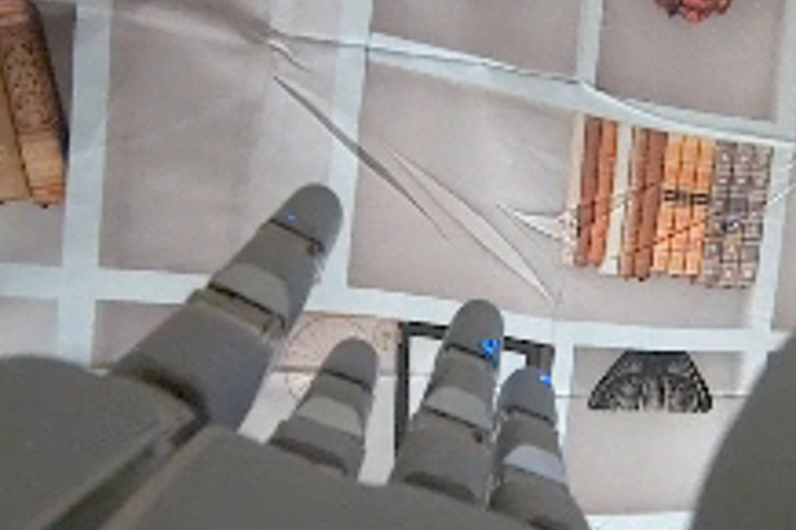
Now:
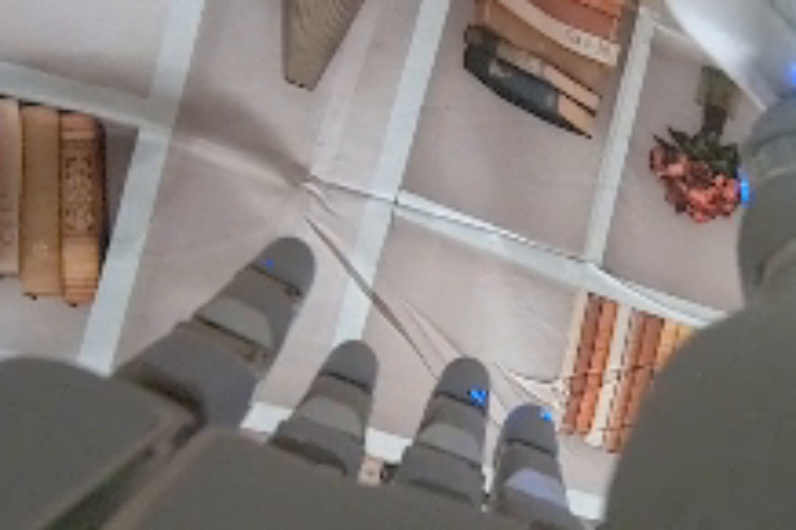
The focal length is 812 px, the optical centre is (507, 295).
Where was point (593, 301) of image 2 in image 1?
[591, 124]
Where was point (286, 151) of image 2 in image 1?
[241, 7]
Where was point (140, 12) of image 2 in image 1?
out of view
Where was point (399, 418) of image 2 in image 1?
[397, 276]
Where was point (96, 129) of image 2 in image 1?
[29, 11]
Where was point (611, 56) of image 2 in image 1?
out of view
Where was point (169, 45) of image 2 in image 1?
out of view
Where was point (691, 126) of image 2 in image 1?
out of view
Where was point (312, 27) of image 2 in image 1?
out of view
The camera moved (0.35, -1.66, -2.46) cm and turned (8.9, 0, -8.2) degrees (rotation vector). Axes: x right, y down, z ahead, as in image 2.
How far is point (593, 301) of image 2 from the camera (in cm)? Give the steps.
Match in image 1: (591, 124)
Lens distortion: small, but non-square pixels can throw off triangulation
Depth by eye ≈ 61.7 cm
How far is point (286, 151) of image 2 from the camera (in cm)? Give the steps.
Match in image 1: (241, 7)
Lens distortion: small, but non-square pixels can throw off triangulation
Depth by eye ≈ 54.0 cm
